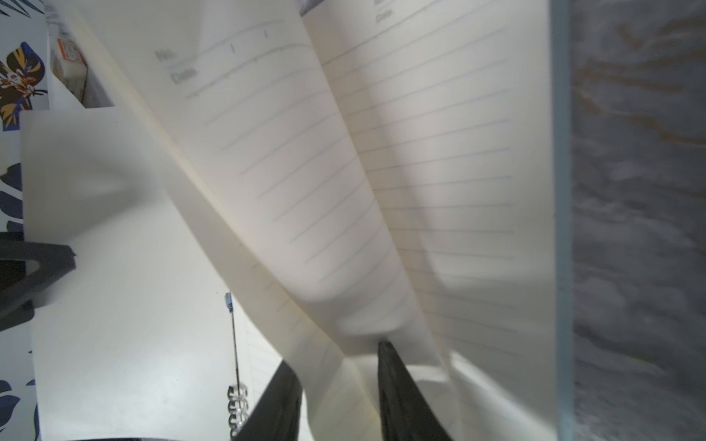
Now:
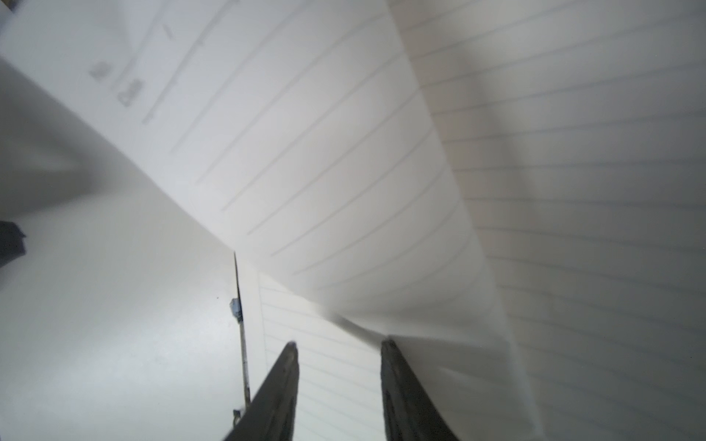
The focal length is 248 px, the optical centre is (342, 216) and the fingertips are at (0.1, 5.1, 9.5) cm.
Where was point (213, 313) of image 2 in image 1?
[211, 307]
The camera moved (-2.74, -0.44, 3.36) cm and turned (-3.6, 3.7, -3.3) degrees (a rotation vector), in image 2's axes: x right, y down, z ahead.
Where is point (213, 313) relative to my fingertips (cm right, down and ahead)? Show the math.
Match in image 1: (211, 307)
Lens distortion: small, but non-square pixels can throw off triangulation
Estimated depth ~ 15.1 cm
Right of the camera ~ -7.9 cm
Down from the camera ~ 5.5 cm
Offset = (right, down, depth) - fingertips = (-7.9, 5.5, 15.1) - (0.1, 5.1, 9.5) = (-8.0, 0.4, 5.6) cm
Between the fingers? no
